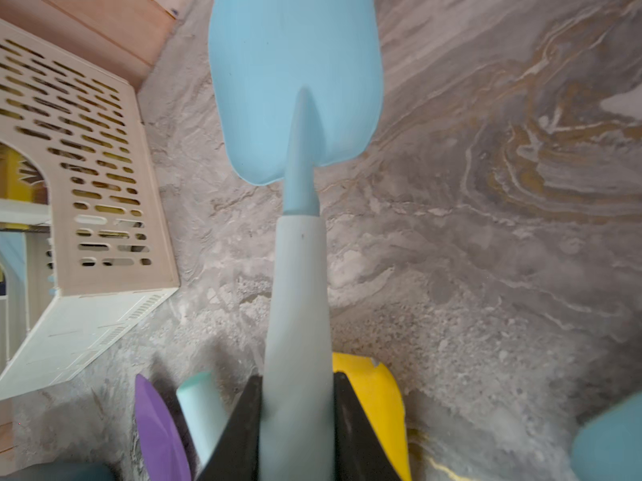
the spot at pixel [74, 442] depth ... 15 inches
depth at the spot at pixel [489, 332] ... 5 inches
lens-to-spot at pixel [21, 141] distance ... 8 inches
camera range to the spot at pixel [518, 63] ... 5 inches
